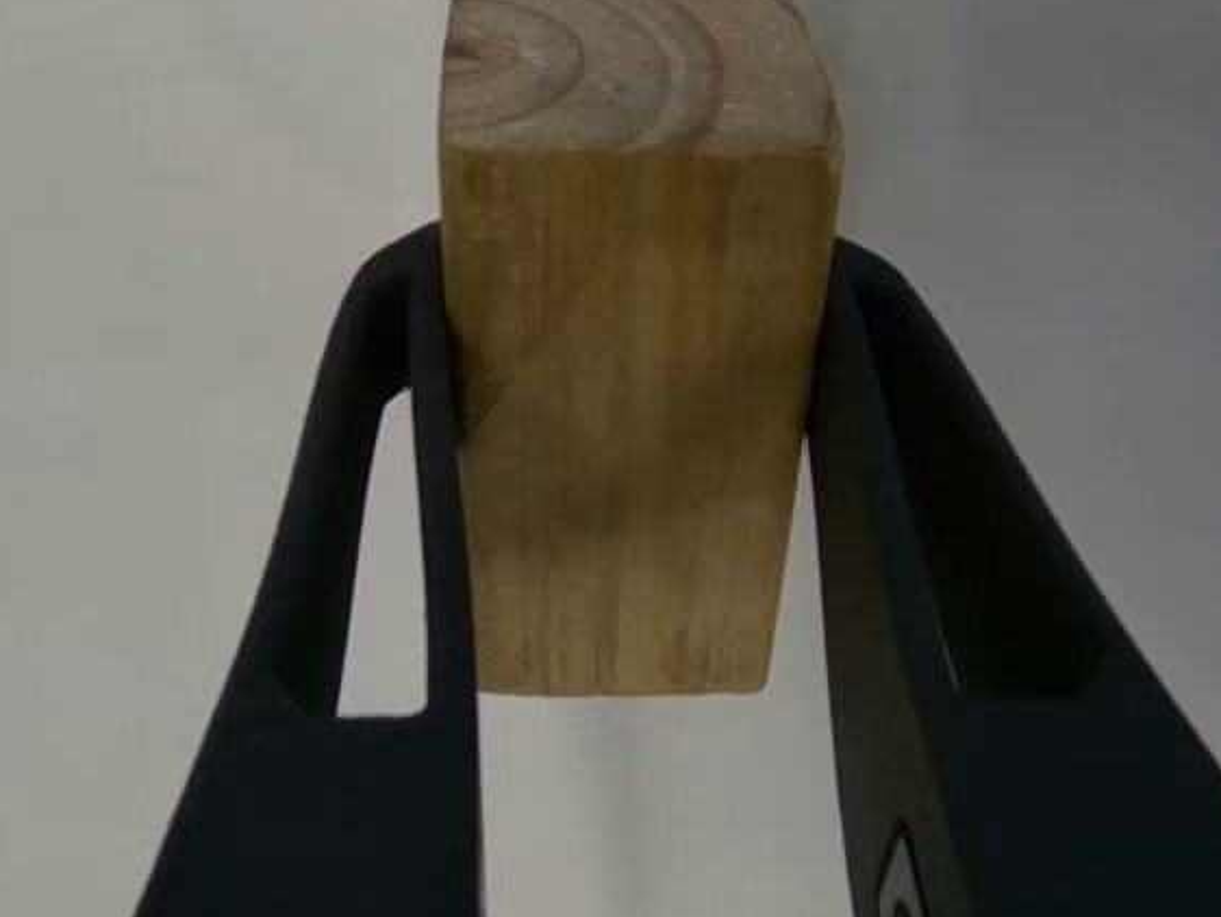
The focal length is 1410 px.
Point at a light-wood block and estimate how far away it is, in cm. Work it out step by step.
Position in the image: (637, 340)
Edges: (457, 340), (817, 340)
Apparent size = 817 - 457 = 360 px
True size ≈ 2.9 cm
Distance from the camera = focal length × true size / apparent size = 1410 × 2.9 / 360 = 11.4 cm
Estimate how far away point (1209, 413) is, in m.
0.166
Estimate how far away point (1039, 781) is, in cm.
7.3
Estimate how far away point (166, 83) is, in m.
0.169
